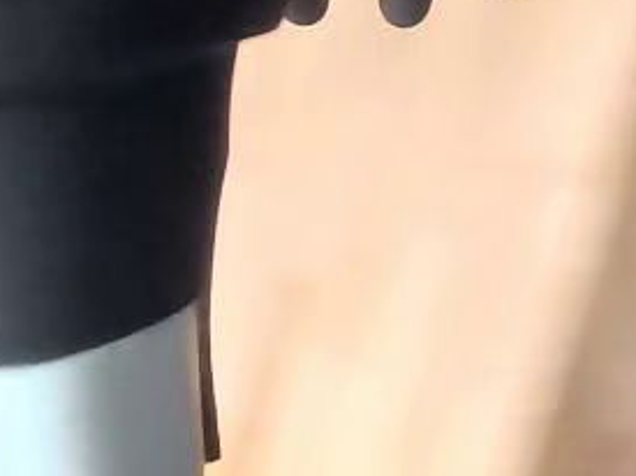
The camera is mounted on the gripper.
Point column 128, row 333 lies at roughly 6.3 centimeters from the camera.
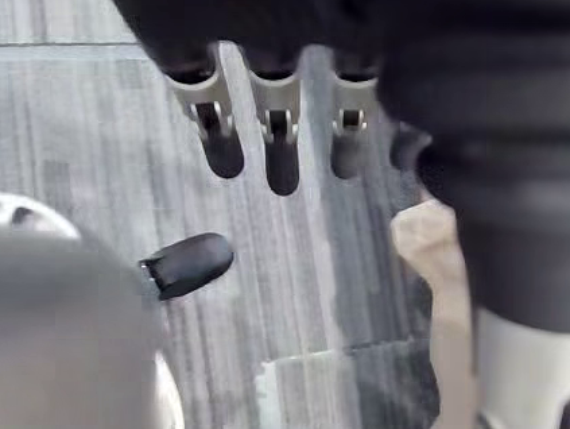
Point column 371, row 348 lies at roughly 63.0 centimeters from the camera.
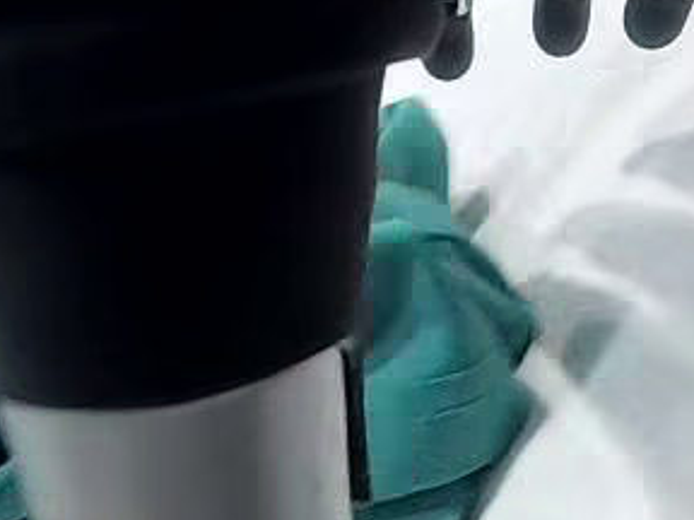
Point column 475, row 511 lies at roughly 16.5 centimeters from the camera.
